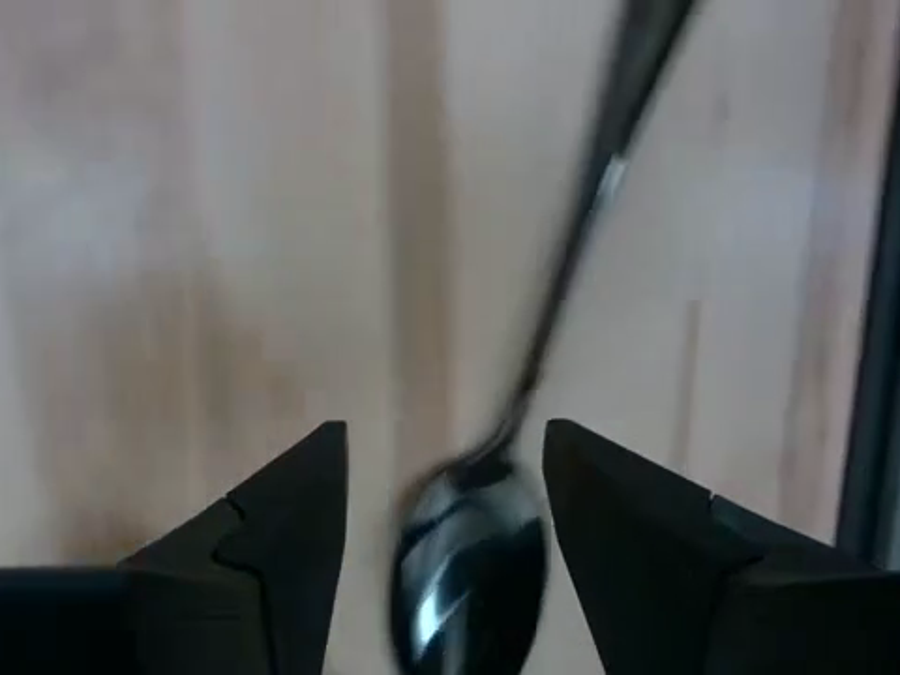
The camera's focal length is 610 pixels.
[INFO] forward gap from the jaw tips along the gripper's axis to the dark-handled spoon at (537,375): 5.0 centimeters
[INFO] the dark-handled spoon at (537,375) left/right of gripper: Right
